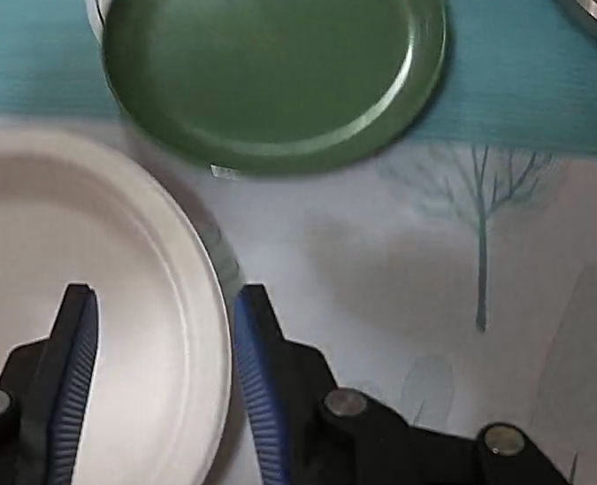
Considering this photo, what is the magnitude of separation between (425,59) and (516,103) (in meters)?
0.05

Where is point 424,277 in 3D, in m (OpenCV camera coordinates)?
(0.056, 0.016, 0.236)

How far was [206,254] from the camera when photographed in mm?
223

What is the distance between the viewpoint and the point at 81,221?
247 millimetres

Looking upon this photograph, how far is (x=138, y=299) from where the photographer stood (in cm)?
23.7

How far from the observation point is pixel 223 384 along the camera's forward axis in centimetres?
21.1

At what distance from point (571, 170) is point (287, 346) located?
8.02 inches

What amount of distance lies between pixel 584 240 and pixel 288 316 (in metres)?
0.14

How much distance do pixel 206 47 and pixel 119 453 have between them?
0.668ft

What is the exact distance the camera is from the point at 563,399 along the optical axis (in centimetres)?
22.0

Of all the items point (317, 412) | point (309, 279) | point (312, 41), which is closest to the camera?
point (317, 412)

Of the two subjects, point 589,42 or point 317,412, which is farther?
point 589,42

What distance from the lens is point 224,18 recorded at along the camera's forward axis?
0.27 metres

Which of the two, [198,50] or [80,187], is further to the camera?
[198,50]

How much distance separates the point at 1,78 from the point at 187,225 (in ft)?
0.52

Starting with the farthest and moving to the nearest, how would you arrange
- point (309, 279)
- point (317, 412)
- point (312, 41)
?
point (312, 41), point (309, 279), point (317, 412)

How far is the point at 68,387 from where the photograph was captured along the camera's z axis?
8.7 cm

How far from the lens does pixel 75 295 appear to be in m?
0.11

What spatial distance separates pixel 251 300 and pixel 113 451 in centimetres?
15.2

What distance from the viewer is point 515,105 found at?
25.2 cm

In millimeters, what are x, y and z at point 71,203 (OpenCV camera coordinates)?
(-110, -18, 246)

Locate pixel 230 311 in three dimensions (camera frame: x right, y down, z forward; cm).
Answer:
(-2.9, 3.0, 23.5)
